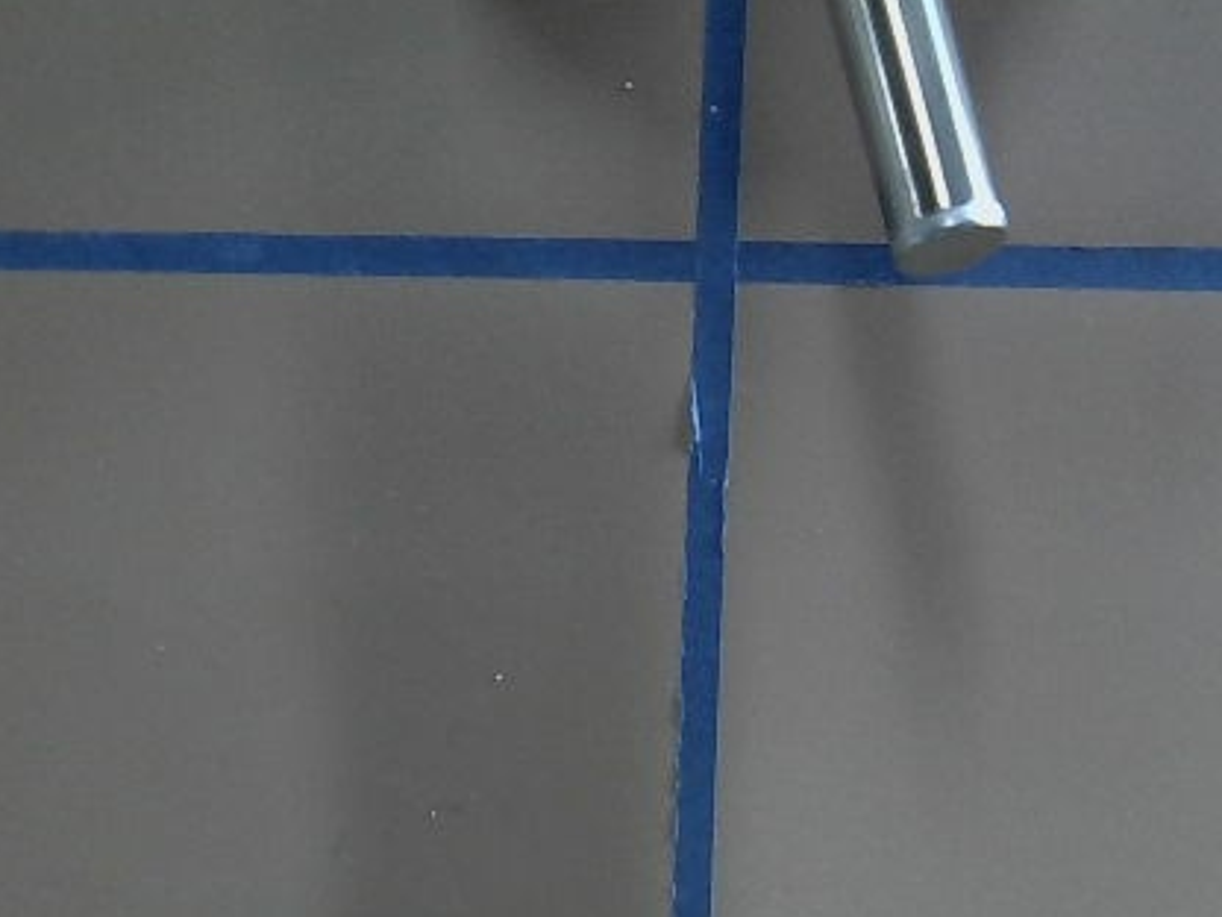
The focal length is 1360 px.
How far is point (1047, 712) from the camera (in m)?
0.329
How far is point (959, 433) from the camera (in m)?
0.326
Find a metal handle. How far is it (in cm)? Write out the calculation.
Pixel: (903, 60)
Edges: (863, 113), (968, 86)
Span in pixels = √((968 - 863)² + (113 - 86)²) = 108 px
Real span ≈ 1.7 cm
Distance = focal length × real span / span in pixels = 1360 × 1.7 / 108 = 21.4 cm
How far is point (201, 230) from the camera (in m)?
0.342
